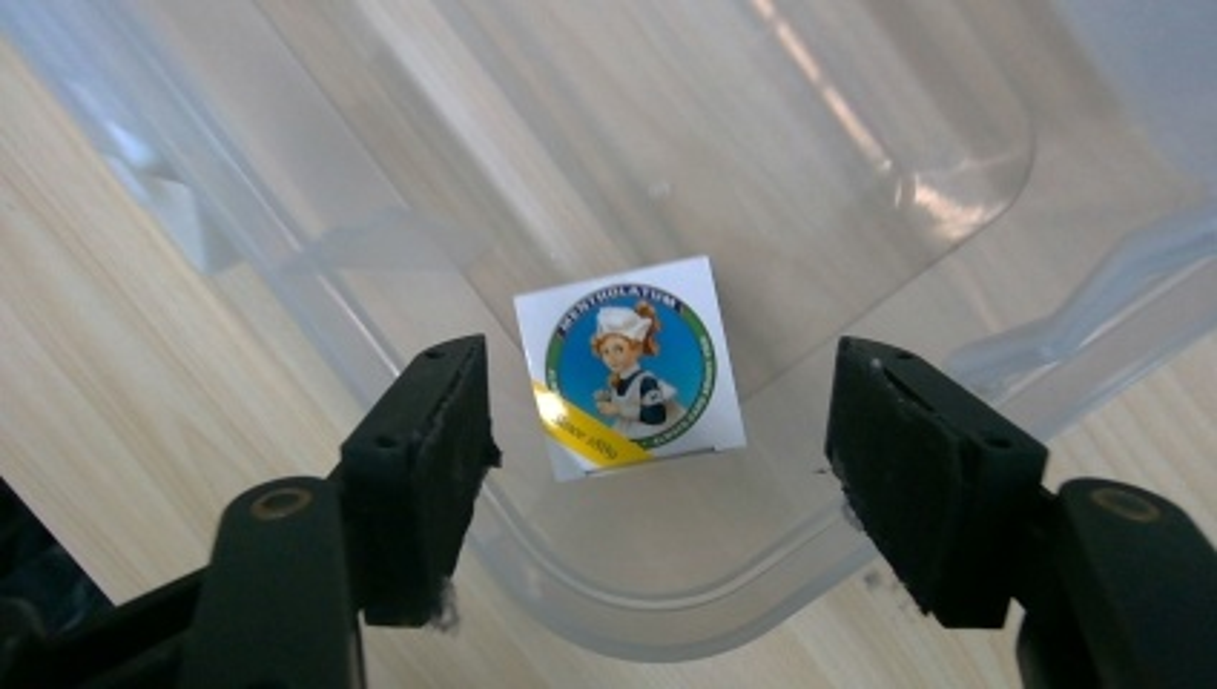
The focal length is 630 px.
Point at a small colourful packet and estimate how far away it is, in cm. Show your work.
Pixel: (627, 354)
Edges: (535, 388), (726, 350)
Span in the image = √((726 − 535)² + (388 − 350)²) = 195 px
True span ≈ 4.4 cm
Distance = focal length × true span ÷ span in the image = 630 × 4.4 ÷ 195 = 14.2 cm
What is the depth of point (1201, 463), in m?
0.208
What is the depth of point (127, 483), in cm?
21.9
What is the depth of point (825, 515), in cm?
21.2
